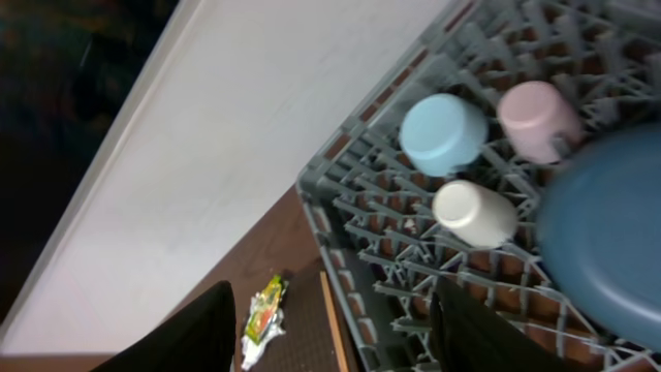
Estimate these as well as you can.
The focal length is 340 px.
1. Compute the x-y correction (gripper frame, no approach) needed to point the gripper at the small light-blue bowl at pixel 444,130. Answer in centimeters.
Right 14.9 centimeters; down 4.5 centimeters
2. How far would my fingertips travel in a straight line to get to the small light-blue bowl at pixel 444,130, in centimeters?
38.6 centimeters
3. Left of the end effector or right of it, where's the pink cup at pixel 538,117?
Right
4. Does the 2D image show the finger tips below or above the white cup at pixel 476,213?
Below
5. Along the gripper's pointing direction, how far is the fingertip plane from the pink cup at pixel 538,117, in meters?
0.271 meters
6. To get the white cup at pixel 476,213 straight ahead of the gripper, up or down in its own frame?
Down
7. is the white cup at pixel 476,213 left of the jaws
No
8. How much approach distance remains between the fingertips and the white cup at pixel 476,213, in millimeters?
244 millimeters
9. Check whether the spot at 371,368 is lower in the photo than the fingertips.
Yes
